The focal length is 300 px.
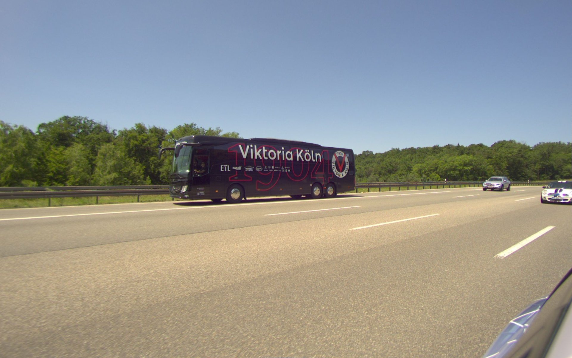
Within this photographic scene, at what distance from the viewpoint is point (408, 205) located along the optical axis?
15275 millimetres

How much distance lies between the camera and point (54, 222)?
888cm

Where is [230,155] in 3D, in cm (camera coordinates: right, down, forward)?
(-318, -119, 1805)

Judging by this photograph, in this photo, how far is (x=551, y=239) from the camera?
7.28m

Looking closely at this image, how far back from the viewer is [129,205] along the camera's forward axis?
47.8 ft

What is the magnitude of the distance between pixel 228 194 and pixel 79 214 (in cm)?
643

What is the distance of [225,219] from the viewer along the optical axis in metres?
9.94

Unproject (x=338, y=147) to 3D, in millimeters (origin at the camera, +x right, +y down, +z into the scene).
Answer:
(3994, -1902, 20858)

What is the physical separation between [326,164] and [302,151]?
2.29m

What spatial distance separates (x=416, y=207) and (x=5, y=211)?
17.7m

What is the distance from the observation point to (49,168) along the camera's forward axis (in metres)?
41.2

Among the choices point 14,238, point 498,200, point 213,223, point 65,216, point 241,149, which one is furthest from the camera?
point 498,200

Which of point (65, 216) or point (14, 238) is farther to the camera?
point (65, 216)

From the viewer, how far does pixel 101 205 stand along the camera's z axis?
1491 centimetres

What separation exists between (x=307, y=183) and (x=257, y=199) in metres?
3.28

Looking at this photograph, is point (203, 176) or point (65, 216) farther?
point (203, 176)

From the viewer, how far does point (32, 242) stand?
20.9ft

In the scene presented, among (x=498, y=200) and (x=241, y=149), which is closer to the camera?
(x=241, y=149)

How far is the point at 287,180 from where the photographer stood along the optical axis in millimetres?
17819

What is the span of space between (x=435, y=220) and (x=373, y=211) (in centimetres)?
255

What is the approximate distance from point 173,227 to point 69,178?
42.9 m

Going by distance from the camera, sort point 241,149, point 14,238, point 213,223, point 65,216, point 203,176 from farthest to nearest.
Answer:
point 241,149 → point 203,176 → point 65,216 → point 213,223 → point 14,238

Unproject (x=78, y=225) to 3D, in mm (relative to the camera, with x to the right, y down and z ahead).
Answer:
(-5895, 1379, 8550)
